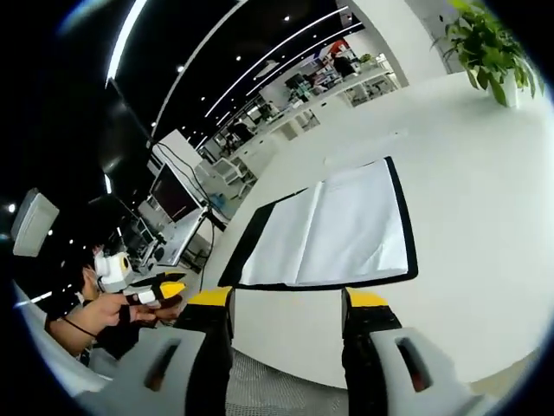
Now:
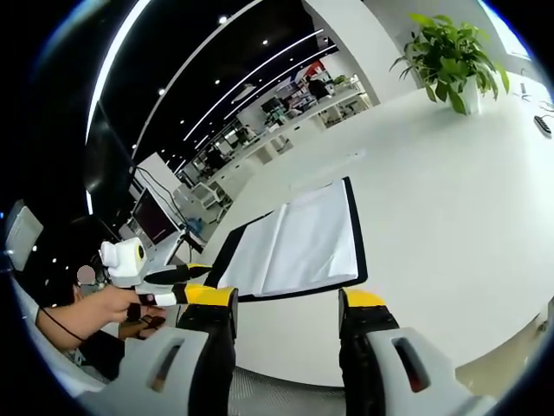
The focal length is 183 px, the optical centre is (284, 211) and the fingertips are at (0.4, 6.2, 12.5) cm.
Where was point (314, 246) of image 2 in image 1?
[359, 233]
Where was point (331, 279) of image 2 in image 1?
[381, 273]
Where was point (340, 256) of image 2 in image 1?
[391, 246]
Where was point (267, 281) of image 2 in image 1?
[303, 269]
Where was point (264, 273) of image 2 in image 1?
[298, 260]
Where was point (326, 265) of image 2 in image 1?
[374, 256]
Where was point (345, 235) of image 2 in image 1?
[395, 222]
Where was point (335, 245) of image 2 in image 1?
[384, 233]
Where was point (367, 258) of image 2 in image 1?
[417, 251]
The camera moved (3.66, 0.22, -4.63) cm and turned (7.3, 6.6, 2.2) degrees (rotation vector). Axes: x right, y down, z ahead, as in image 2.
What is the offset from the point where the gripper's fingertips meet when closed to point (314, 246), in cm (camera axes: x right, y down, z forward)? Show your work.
Same point in image 1: (359, 233)
Lens distortion: too large to triangulate
Depth by eye ≈ 34.4 cm
Right of the camera ≈ 5.8 cm
Down from the camera ≈ 6.7 cm
From the fingertips = (right, down, depth) − fingertips = (5.8, 6.7, 34.4) − (0.4, 6.2, 12.5) = (5.4, 0.5, 21.9) cm
Between the fingers? no
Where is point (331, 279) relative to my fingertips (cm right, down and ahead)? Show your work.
Same point in image 1: (381, 273)
Lens distortion: too large to triangulate
Depth by eye ≈ 26.3 cm
Right of the camera ≈ 7.3 cm
Down from the camera ≈ 10.5 cm
From the fingertips = (right, down, depth) − fingertips = (7.3, 10.5, 26.3) − (0.4, 6.2, 12.5) = (6.9, 4.3, 13.8) cm
Between the fingers? no
